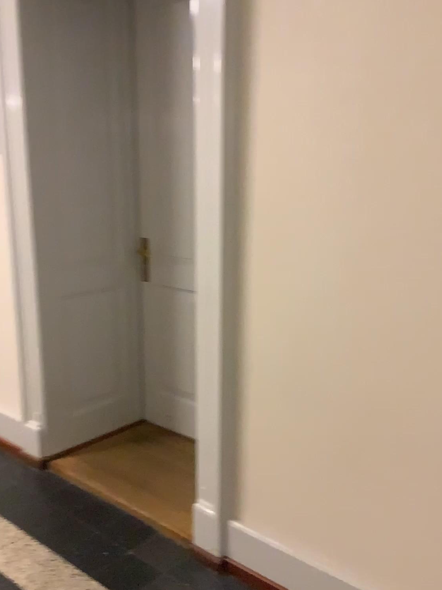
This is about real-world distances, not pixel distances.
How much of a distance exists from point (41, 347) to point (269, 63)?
68.2 inches

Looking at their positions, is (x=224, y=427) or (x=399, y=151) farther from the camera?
(x=224, y=427)

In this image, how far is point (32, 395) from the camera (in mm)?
3010

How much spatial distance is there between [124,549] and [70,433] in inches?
36.5

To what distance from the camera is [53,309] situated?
3.02 m

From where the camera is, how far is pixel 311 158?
1.88 meters

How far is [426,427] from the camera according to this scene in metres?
1.77

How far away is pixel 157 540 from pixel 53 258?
53.7 inches

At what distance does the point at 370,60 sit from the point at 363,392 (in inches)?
36.9

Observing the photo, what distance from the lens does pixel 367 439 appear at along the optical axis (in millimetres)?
1894

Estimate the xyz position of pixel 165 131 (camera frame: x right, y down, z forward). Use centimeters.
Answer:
(-26, -77, 297)

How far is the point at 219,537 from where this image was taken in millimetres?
2332

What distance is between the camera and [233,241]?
2067 millimetres

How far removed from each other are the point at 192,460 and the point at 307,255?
1450mm

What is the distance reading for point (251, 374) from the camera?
6.98ft

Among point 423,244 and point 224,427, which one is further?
point 224,427

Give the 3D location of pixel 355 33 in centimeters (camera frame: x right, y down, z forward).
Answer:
(37, -71, 174)

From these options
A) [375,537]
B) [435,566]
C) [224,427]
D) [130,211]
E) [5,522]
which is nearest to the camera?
[435,566]

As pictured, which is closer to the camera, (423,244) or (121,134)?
(423,244)

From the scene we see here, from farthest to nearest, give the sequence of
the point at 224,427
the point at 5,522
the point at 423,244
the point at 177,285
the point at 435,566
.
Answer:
1. the point at 177,285
2. the point at 5,522
3. the point at 224,427
4. the point at 435,566
5. the point at 423,244

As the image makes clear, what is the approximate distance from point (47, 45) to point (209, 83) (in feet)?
4.03

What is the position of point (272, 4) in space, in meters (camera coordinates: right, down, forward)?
(0.15, -0.88, 1.91)

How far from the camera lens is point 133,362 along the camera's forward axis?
3.46 metres
